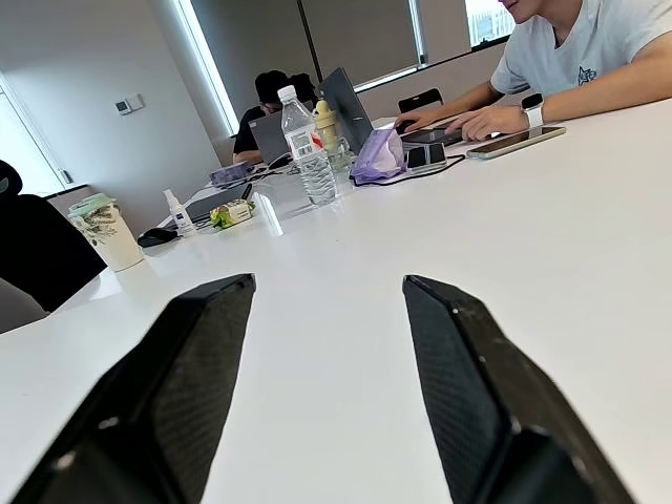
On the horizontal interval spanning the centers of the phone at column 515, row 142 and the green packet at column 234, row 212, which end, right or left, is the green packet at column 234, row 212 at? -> Left
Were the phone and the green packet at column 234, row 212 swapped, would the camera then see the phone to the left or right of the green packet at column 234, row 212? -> Left
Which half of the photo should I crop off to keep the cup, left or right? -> Right
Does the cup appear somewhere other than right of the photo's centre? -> Yes
